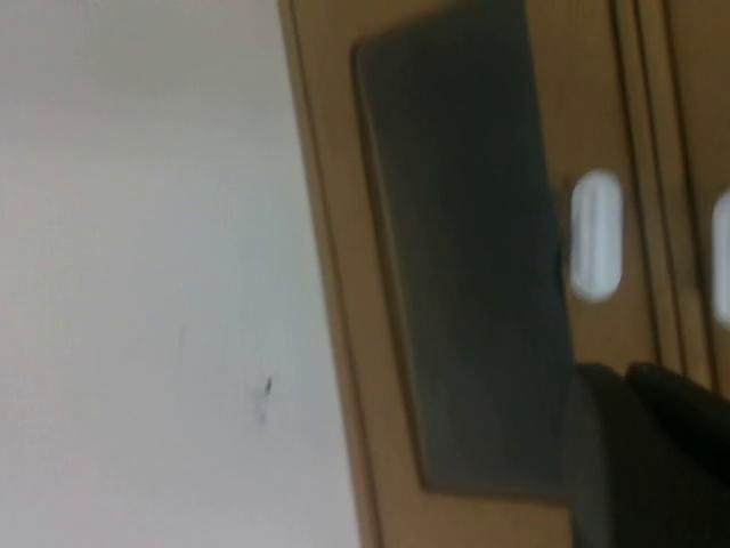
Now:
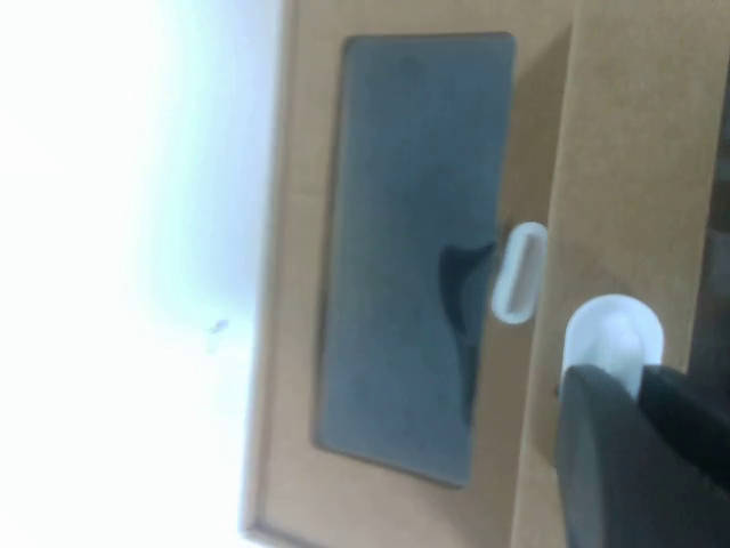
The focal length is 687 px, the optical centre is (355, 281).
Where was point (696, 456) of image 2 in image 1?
on the gripper
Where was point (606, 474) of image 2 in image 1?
on the gripper
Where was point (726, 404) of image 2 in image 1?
on the gripper
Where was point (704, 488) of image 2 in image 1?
on the gripper
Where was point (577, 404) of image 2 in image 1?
on the gripper
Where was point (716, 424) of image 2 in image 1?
on the gripper
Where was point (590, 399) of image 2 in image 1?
on the gripper
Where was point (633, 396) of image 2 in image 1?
on the gripper
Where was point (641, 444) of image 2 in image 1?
on the gripper
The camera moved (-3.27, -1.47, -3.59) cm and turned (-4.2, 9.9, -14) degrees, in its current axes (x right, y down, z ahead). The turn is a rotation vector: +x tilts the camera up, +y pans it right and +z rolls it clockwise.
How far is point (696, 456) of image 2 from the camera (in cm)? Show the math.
In image 1: it moves with the camera, so can't triangulate
Depth by eye ≈ 8.7 cm
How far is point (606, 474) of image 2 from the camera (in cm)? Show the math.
In image 1: it moves with the camera, so can't triangulate
Depth by eye ≈ 7.5 cm
